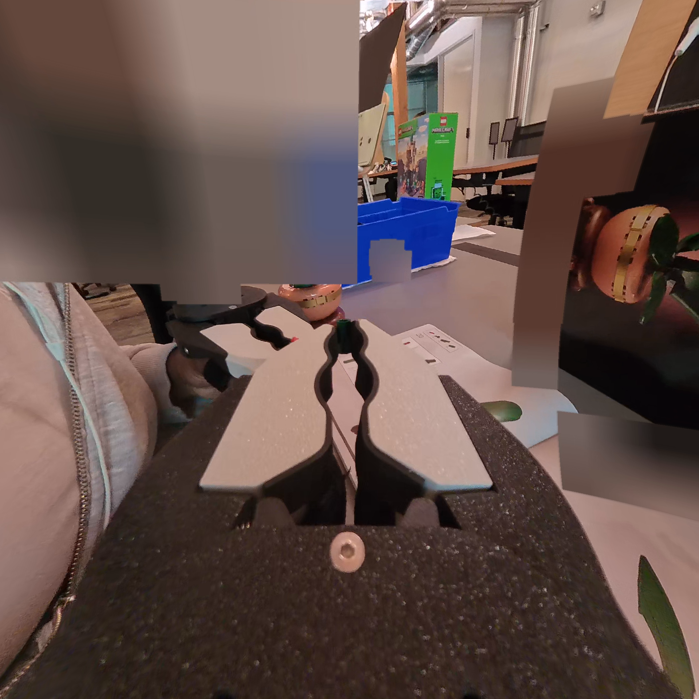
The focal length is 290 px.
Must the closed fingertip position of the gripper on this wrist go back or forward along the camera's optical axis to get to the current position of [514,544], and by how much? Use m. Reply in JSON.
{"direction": "back", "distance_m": 0.089}

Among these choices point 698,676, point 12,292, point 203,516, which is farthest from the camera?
point 12,292

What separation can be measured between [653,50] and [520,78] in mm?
6234

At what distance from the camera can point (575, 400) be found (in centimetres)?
24.3

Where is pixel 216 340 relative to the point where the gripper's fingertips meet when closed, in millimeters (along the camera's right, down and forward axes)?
(-84, 5, 45)

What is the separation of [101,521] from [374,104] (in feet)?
4.040

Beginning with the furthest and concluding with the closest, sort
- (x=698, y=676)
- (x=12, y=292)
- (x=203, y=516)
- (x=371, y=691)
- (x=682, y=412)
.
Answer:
(x=682, y=412) → (x=12, y=292) → (x=698, y=676) → (x=203, y=516) → (x=371, y=691)

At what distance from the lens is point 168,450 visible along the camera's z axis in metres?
0.070

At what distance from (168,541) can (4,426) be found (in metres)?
0.160

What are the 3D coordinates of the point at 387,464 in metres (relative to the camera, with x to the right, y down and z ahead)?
(0.009, 0.027, 0.068)

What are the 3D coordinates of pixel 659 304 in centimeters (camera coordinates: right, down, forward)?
(20.0, -2.9, 18.9)

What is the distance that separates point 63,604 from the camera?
0.151 m

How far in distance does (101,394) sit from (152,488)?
178 millimetres

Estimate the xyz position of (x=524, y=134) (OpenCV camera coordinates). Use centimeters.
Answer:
(158.4, -194.7, 266.0)

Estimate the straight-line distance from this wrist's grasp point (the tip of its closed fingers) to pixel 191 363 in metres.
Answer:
0.167

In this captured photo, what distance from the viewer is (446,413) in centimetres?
8.1

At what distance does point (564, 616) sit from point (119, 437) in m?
0.238

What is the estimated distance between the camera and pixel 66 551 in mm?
154

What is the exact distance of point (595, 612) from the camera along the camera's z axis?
4.6 cm

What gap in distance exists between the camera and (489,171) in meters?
2.056

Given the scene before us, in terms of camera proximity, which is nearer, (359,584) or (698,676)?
(359,584)

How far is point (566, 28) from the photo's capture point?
12.700 ft

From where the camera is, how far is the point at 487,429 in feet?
0.251

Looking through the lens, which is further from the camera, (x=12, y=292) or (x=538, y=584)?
(x=12, y=292)

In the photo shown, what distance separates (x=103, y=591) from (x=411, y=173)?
1.073 m

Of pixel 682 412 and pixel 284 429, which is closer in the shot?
pixel 284 429

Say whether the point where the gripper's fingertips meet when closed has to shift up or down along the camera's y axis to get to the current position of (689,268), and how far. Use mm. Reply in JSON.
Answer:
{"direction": "up", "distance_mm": 37}
